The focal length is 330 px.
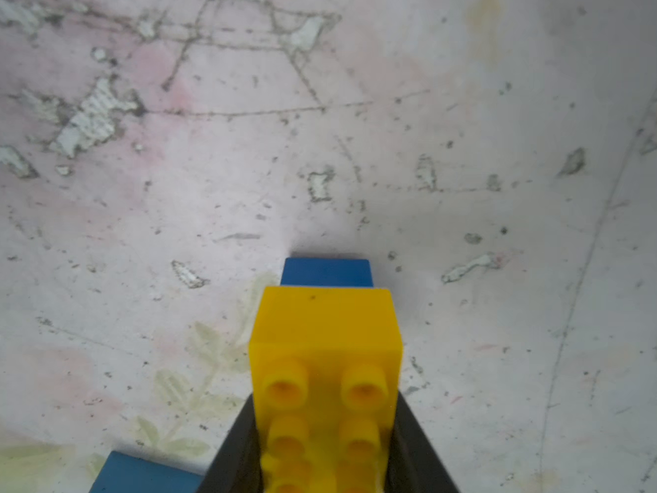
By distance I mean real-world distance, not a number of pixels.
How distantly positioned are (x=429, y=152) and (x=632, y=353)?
129mm

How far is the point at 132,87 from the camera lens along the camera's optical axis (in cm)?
10.3

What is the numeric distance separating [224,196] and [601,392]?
18.7cm

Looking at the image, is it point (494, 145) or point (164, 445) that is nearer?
point (494, 145)

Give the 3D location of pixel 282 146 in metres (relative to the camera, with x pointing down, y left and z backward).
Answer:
(-0.032, 0.016, -0.112)

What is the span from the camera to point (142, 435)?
0.170 m

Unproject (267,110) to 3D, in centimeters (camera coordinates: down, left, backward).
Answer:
(-4.2, 2.0, -10.7)

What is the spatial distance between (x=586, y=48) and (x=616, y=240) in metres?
0.068

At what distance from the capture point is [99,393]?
6.21 inches

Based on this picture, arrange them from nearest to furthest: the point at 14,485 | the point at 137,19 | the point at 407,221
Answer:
1. the point at 137,19
2. the point at 407,221
3. the point at 14,485

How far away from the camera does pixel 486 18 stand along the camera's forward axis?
0.098 meters

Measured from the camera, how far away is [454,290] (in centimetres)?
13.8

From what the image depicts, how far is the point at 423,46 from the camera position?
0.329ft

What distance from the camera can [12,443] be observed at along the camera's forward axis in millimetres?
170

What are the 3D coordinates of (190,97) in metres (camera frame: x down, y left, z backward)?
(-0.045, 0.045, -0.105)

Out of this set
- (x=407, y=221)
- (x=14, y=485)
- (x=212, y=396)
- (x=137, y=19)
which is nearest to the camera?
(x=137, y=19)

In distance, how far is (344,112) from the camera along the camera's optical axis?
0.108m

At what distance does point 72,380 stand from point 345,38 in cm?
17.9

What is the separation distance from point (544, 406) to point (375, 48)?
16.7 centimetres

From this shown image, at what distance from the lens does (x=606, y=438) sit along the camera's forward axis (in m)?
0.176

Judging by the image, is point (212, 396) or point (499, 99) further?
point (212, 396)
